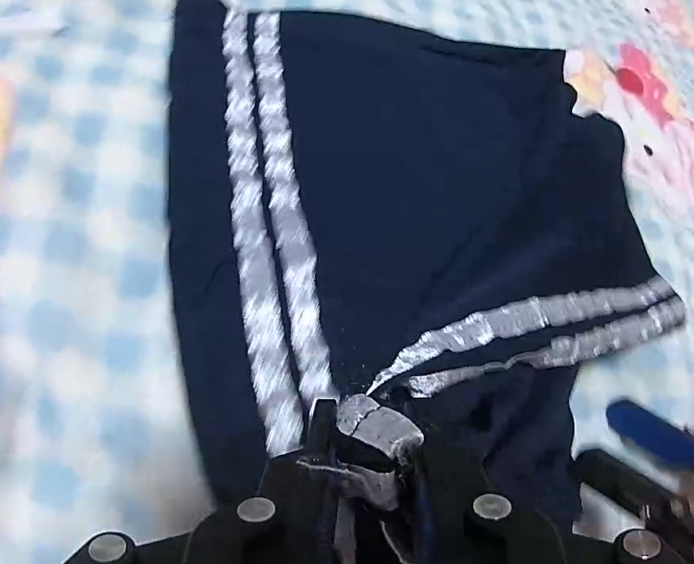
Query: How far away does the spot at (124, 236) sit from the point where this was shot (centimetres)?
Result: About 16.0 centimetres
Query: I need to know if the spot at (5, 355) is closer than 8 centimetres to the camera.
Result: No
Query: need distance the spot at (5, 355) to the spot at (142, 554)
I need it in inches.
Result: About 3.9 inches
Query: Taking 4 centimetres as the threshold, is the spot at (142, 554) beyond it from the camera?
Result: Yes
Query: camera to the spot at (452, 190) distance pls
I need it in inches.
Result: About 8.6 inches
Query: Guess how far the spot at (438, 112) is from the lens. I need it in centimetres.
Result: About 23.4 centimetres
